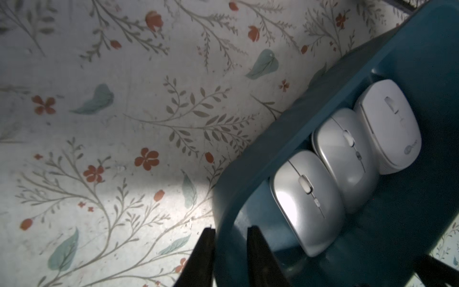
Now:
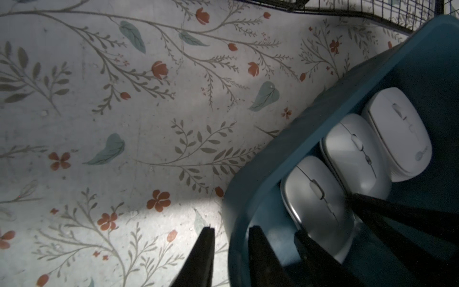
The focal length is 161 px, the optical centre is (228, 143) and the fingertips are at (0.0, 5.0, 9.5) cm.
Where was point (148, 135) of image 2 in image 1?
[138, 89]
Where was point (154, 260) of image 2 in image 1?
[140, 217]
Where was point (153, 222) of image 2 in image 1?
[140, 180]
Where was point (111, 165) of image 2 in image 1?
[99, 117]
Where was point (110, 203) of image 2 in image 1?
[96, 156]
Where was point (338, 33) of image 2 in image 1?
[346, 7]
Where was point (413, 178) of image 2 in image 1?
[401, 171]
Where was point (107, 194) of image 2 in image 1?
[94, 146]
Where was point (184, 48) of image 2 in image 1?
[182, 0]
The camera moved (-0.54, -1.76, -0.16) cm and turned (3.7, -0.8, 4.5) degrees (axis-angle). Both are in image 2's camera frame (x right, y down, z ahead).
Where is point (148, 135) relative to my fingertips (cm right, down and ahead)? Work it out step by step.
Same point in image 1: (138, 89)
Lens distortion: small, but non-square pixels can throw off triangulation
Estimated depth ≈ 12.0 cm
Right of the camera = (x - centre x) · depth / focal length = (148 - 228) · 12.0 / 161 = -6.0 cm
Down from the camera = (y - centre y) · depth / focal length = (135 - 143) · 12.0 / 161 = -0.6 cm
From the fingertips = (right, down, depth) - fingertips = (-6.0, -0.6, 12.0) - (0.0, 5.0, 9.5) = (-6.0, -5.6, 2.5) cm
Between the fingers? no
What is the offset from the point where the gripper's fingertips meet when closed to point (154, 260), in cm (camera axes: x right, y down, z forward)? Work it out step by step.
Same point in image 1: (140, 217)
Lens distortion: small, but non-square pixels can throw off triangulation
Estimated depth ≈ 12.5 cm
Right of the camera ≈ -5.8 cm
Down from the camera ≈ 8.6 cm
From the fingertips = (right, down, depth) - fingertips = (-5.8, 8.6, 12.5) - (0.0, 5.0, 9.5) = (-5.8, 3.6, 3.0) cm
Between the fingers? no
